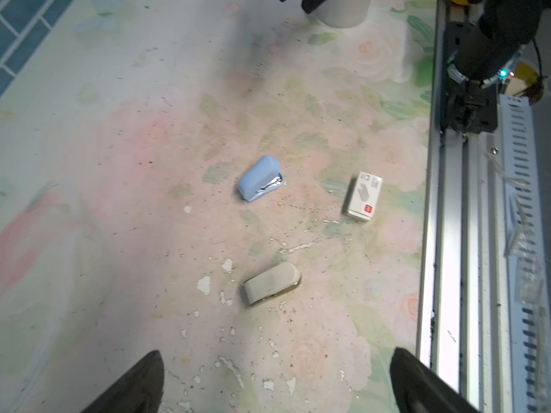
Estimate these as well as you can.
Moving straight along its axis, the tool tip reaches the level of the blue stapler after 219 mm.
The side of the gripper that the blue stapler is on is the left.
